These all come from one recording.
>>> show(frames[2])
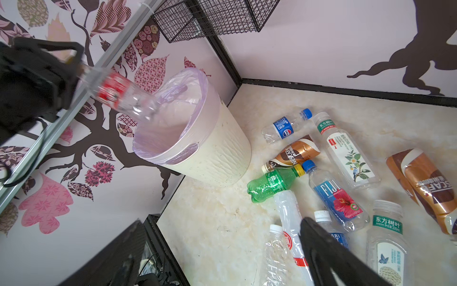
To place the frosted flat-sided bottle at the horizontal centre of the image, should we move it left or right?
left
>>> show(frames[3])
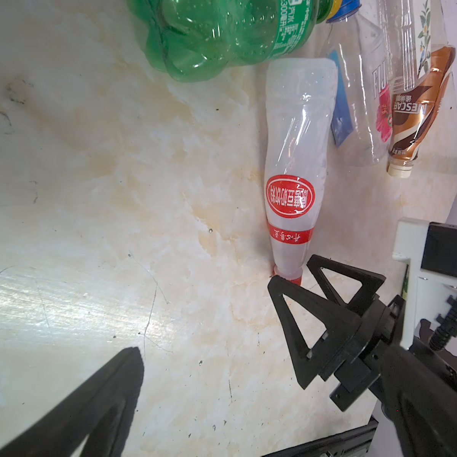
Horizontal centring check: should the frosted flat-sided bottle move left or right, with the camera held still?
left
